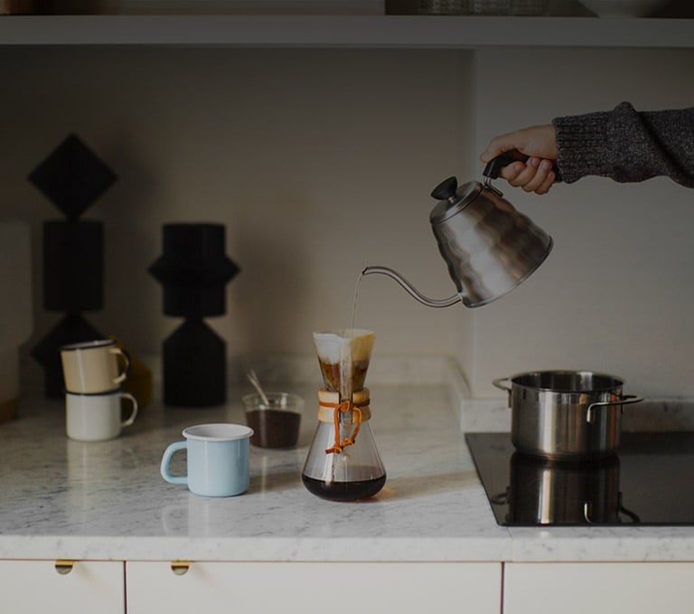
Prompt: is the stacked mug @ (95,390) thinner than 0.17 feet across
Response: no

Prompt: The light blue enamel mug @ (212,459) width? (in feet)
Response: 0.3 feet

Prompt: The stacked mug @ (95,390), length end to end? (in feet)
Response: 0.5 feet

